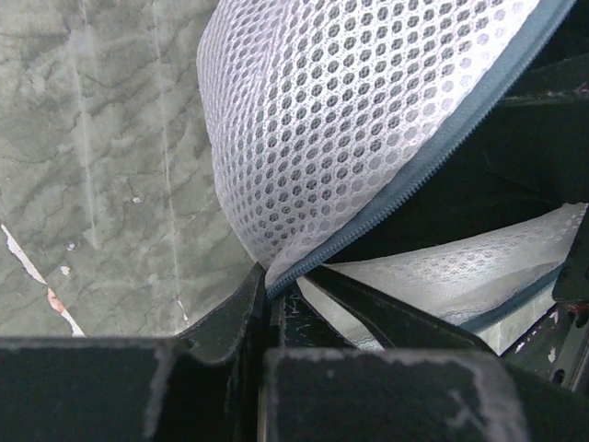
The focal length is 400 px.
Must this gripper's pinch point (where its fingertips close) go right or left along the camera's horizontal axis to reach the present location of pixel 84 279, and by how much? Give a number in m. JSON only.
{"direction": "left", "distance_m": 0.072}

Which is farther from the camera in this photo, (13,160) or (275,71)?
(13,160)

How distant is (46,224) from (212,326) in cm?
9.1

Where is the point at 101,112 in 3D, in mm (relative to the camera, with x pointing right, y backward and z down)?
(-70, -143, -39)

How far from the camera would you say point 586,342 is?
0.387 ft

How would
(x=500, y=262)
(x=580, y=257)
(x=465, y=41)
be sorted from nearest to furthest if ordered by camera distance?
(x=465, y=41), (x=580, y=257), (x=500, y=262)

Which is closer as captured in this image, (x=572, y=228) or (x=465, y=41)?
(x=465, y=41)

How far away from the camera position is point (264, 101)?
0.348 ft

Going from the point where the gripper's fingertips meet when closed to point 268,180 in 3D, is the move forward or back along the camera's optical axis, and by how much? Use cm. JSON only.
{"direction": "back", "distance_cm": 4.1}

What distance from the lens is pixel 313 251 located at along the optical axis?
0.348 feet

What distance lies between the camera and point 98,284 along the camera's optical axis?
15.1 cm

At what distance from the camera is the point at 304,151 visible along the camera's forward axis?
0.103 meters

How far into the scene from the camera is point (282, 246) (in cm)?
11.2

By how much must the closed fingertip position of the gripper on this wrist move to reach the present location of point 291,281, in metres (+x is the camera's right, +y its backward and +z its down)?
(0.007, 0.040, -0.002)

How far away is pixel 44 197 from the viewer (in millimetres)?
139

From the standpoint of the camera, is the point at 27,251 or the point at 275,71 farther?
the point at 27,251

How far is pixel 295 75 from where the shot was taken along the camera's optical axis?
10.3 centimetres

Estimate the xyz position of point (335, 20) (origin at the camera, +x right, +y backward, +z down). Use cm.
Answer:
(1.0, -10.1, -5.1)

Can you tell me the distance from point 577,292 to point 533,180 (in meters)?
0.040

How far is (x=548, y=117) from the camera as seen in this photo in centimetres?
10.7

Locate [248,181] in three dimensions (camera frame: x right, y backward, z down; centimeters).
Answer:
(-1.3, -11.1, -1.1)

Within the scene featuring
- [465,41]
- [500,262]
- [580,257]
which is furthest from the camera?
[500,262]

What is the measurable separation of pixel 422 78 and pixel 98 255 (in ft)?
0.417

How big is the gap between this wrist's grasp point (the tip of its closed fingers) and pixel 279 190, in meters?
0.049

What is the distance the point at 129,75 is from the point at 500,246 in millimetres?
151

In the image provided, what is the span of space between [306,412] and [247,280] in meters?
0.092

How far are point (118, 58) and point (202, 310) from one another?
105 millimetres
